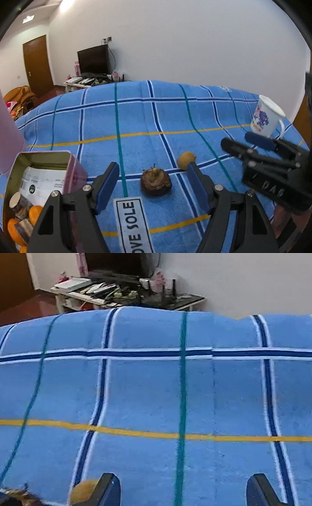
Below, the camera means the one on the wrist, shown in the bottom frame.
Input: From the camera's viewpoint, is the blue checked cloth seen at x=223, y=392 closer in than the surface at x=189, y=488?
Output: Nope.
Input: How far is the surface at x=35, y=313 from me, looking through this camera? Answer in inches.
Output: Roughly 126.1 in.
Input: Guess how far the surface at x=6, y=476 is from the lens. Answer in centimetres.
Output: Roughly 19.8 cm.
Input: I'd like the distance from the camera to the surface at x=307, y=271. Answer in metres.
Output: Roughly 0.942 m.
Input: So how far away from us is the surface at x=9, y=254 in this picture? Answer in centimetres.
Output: Roughly 342.5 cm.
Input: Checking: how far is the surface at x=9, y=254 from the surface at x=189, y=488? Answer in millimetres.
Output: Roughly 4482 mm.
